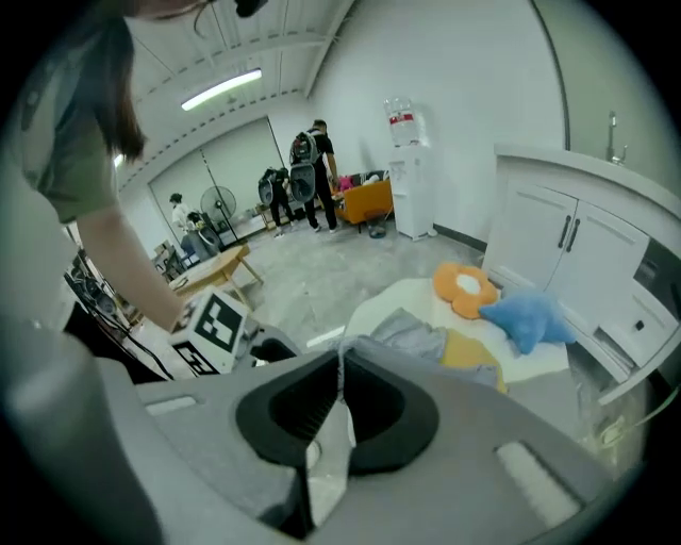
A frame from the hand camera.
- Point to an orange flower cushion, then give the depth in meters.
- column 466, row 286, 0.57 m
